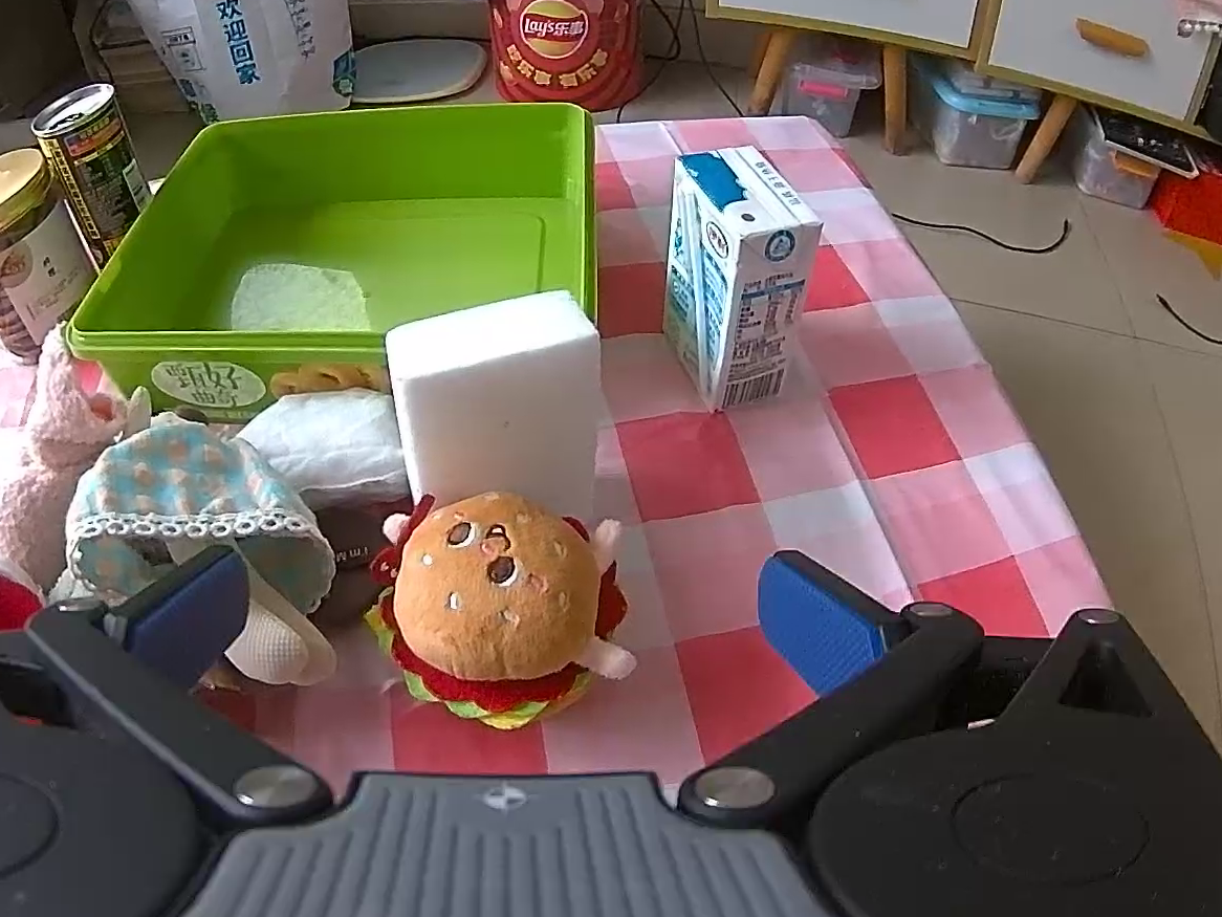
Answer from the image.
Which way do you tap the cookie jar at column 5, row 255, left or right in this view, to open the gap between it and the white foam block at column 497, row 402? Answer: left
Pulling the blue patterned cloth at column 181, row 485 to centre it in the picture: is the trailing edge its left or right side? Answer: left
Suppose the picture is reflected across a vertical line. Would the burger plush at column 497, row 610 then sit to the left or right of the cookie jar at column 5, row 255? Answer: left
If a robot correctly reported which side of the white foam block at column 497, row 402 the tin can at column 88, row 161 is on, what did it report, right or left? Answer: left
